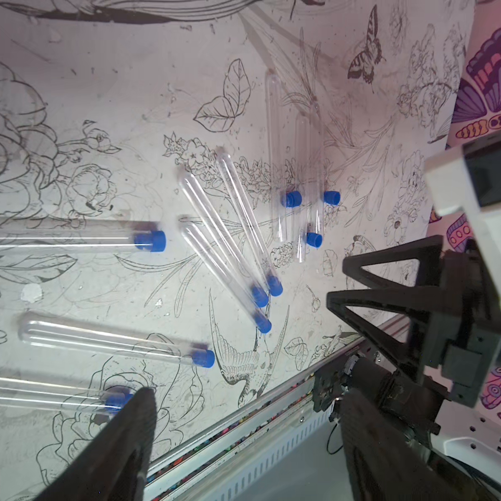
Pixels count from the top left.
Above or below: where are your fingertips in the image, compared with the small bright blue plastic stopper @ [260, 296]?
The fingertips appear below the small bright blue plastic stopper @ [260, 296] in the image.
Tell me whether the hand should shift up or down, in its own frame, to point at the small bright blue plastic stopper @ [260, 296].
In the gripper's own frame, the vertical direction toward the small bright blue plastic stopper @ [260, 296] is down.
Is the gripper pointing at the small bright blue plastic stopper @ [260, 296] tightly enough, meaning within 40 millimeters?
no
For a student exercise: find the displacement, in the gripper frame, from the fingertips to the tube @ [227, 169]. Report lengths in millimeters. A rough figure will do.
22 millimeters left, 31 millimeters up and 190 millimeters forward in the gripper frame.
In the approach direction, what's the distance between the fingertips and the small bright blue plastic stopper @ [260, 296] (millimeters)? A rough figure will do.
Approx. 186 millimeters.
